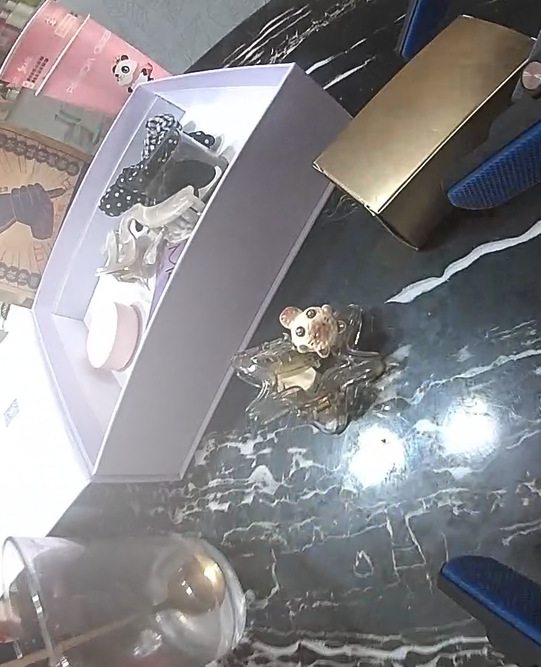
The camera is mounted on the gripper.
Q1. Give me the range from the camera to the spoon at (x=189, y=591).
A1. About 169 millimeters

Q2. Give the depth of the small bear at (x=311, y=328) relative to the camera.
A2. About 156 millimeters

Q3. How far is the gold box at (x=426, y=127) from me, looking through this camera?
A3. About 133 millimeters

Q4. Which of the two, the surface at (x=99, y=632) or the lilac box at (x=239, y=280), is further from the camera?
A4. The lilac box at (x=239, y=280)

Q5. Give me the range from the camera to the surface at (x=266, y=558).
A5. About 185 millimeters

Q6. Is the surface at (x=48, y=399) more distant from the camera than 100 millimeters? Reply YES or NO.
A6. YES

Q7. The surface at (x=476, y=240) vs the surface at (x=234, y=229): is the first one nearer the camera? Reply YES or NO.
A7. YES

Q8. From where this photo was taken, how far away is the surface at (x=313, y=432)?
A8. About 183 millimeters

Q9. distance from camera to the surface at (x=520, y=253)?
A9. About 138 millimeters

